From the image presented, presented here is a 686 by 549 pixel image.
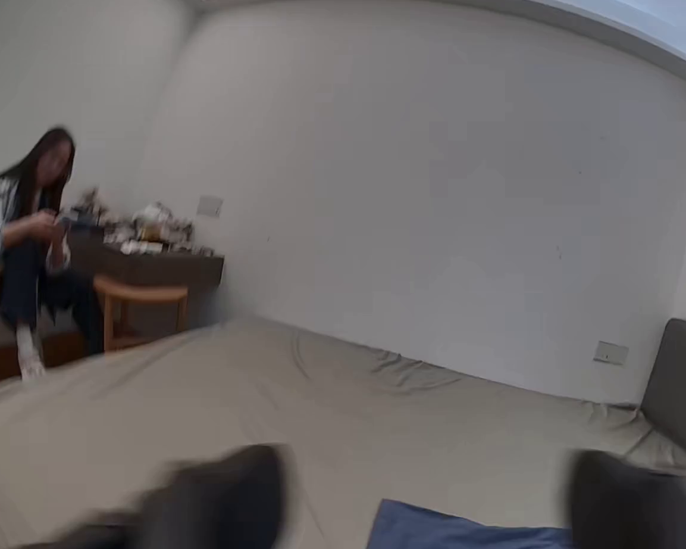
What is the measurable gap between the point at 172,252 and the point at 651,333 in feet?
7.584

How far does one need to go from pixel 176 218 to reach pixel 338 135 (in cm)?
109.0

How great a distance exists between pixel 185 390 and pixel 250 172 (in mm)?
1243

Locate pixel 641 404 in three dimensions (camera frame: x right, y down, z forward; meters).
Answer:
(1.365, 0.614, 1.066)

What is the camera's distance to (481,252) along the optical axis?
1.394 metres

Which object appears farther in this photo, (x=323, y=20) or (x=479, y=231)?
(x=323, y=20)

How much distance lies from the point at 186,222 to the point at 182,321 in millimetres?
697

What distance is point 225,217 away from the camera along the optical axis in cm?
181.4

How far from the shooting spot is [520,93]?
4.403ft

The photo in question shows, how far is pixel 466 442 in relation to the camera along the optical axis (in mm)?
868

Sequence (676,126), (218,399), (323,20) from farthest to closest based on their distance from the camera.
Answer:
(323,20) → (676,126) → (218,399)

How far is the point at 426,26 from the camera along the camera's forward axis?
4.907 feet

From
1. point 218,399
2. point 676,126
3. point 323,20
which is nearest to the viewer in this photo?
point 218,399

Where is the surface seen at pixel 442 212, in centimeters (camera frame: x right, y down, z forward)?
(43.7, -28.3, 145.0)

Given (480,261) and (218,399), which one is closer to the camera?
(218,399)

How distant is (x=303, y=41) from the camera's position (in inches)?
67.54

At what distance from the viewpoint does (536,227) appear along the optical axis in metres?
1.316

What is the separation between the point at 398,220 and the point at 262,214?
0.714 m

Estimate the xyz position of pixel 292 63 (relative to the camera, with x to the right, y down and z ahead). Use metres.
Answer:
(-0.352, -1.195, 1.725)

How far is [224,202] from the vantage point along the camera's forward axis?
1820 mm

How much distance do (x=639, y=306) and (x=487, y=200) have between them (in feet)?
2.952

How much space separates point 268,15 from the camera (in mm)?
1813
